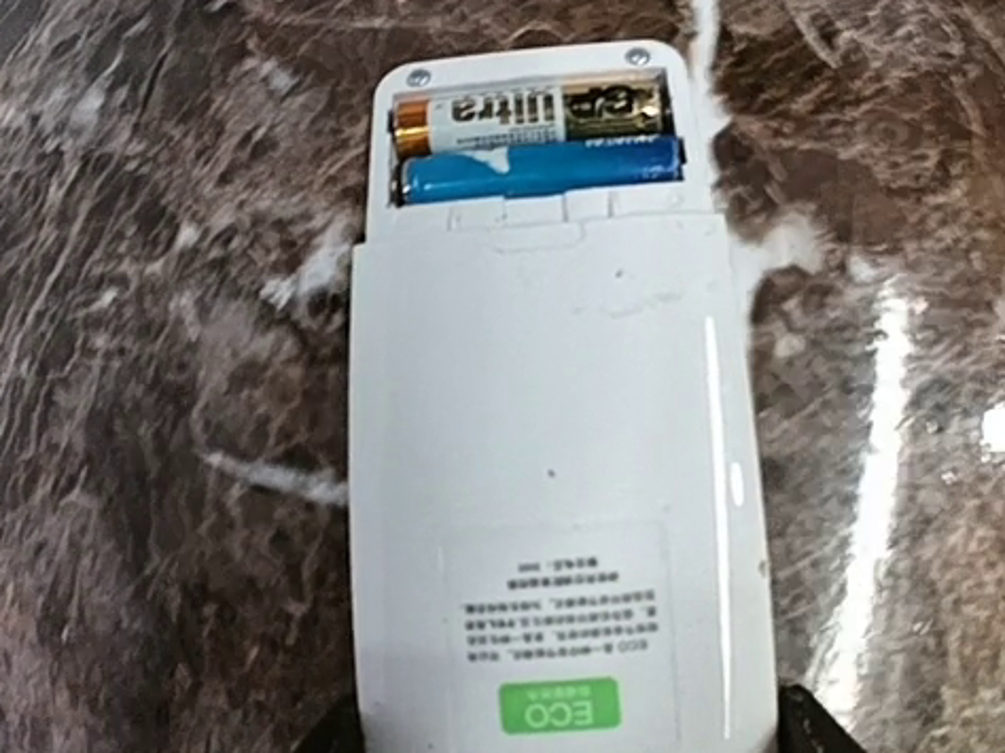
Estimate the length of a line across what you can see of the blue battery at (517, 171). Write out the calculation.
True size: about 4.2 cm
Opposite edges: (400, 181), (679, 159)
Size in the image = sqrt((679 - 400)^2 + (181 - 159)^2) = 280 px
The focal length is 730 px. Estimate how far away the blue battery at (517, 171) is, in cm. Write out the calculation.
Depth = focal length * true size / size in the image = 730 * 4.2 / 280 = 10.9 cm
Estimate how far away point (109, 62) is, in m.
0.141
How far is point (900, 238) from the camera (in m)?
0.114
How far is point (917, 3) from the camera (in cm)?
12.8
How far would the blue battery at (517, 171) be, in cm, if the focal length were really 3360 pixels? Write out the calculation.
Depth = focal length * true size / size in the image = 3360 * 4.2 / 280 = 50.4 cm
